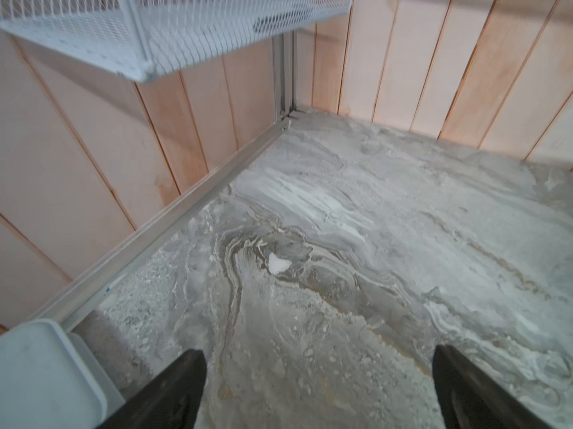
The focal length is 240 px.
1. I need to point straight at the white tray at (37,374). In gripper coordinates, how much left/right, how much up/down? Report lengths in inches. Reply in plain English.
Shift 6.0 inches to the left and 1.6 inches down.
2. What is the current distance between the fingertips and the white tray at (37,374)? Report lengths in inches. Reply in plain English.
Looks like 6.2 inches.
